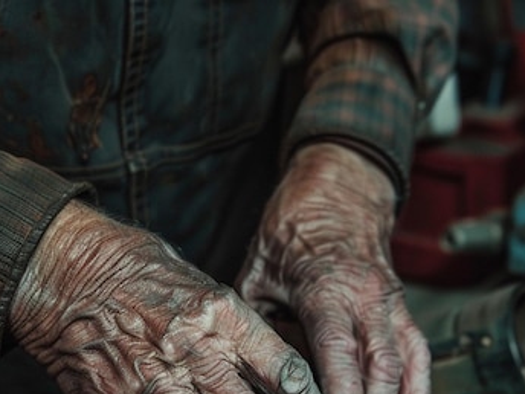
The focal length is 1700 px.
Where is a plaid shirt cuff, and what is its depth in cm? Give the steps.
Position in the image: (360, 116)
Edges: (302, 100), (414, 133)
Size in pixels = √((414 - 302)² + (133 - 100)²) = 117 px
True size ≈ 8.3 cm
Depth = focal length × true size / size in pixels = 1700 × 8.3 / 117 = 120.6 cm
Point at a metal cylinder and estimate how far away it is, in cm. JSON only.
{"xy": [502, 359], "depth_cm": 117.9}
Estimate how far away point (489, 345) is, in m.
1.186
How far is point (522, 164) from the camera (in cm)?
181.3
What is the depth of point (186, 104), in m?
1.200
